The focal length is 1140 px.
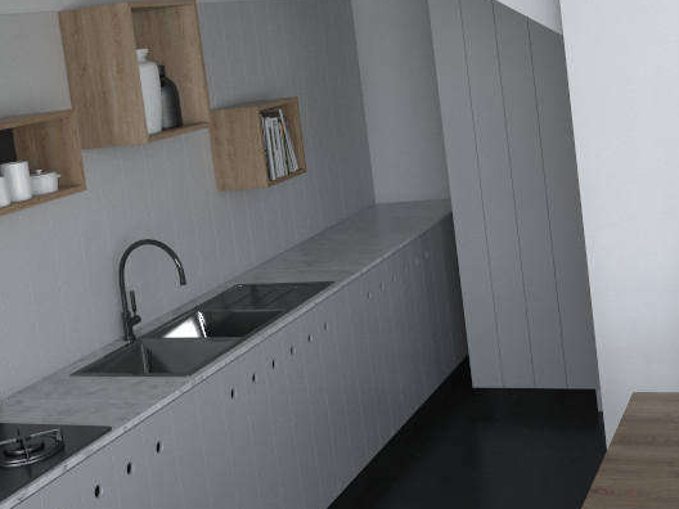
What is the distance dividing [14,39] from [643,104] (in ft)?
6.87

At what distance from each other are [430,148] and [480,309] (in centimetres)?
120

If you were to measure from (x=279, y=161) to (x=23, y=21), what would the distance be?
147 cm

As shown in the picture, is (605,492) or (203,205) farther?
(203,205)

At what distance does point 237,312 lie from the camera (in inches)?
172

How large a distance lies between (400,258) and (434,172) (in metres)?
1.22

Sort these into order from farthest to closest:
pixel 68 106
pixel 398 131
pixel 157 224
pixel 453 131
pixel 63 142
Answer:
1. pixel 398 131
2. pixel 453 131
3. pixel 157 224
4. pixel 68 106
5. pixel 63 142

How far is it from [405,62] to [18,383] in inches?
129

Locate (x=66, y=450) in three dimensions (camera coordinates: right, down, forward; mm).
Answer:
(-715, 511, 3037)

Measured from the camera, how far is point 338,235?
222 inches

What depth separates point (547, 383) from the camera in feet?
17.8

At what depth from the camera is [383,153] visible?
253 inches

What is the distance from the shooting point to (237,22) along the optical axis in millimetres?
5048

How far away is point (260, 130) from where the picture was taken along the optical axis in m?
4.70

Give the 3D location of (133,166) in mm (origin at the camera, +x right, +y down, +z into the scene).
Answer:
(-779, -332, 4265)

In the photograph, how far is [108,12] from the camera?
149 inches

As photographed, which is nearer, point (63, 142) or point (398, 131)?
point (63, 142)

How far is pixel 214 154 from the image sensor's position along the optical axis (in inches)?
189

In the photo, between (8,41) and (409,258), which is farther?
(409,258)

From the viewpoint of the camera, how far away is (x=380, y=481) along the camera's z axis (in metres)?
4.89

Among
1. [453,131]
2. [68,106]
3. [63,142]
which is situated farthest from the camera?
[453,131]

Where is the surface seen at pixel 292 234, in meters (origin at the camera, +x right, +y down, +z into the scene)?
(-0.23, -0.10, 5.50)

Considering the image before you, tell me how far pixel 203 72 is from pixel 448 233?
2.06 metres
